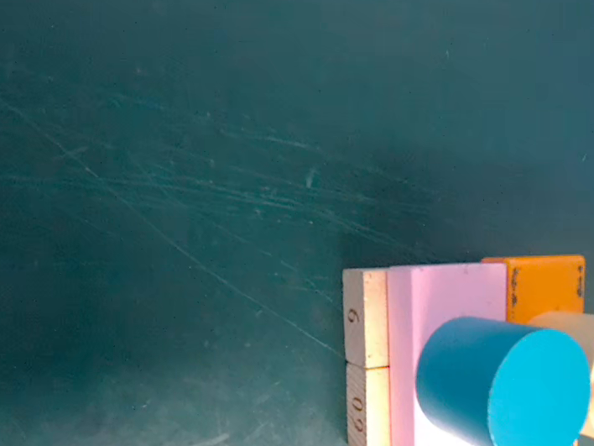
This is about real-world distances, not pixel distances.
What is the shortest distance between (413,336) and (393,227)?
0.132 feet

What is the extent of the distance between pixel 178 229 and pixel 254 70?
0.043m

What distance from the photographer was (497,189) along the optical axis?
182 millimetres

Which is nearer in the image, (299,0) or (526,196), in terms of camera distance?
(299,0)

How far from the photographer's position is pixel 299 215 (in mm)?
162

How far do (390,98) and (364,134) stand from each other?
13 mm

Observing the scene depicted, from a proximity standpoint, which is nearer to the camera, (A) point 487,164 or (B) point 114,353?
(B) point 114,353

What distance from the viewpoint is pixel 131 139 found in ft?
0.491

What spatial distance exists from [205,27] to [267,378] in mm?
84

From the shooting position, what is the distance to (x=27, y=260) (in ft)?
0.464

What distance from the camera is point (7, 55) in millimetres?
143

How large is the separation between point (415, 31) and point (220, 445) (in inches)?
4.85

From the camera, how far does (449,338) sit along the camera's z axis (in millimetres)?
133

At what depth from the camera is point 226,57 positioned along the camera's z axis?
15.8 cm

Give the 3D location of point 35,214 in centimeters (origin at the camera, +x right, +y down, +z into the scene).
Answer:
(-5.7, 0.0, 14.3)

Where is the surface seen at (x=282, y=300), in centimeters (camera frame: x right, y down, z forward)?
(-0.4, 2.1, 15.9)

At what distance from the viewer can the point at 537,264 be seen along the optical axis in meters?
0.153

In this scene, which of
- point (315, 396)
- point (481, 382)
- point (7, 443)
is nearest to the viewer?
point (481, 382)

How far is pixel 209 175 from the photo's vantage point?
155mm

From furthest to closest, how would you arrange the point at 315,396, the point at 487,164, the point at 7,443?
the point at 487,164
the point at 315,396
the point at 7,443

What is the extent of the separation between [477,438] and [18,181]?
0.381 feet

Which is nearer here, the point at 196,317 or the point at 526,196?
the point at 196,317

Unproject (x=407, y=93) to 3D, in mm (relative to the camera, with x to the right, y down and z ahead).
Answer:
(33, -34, 173)
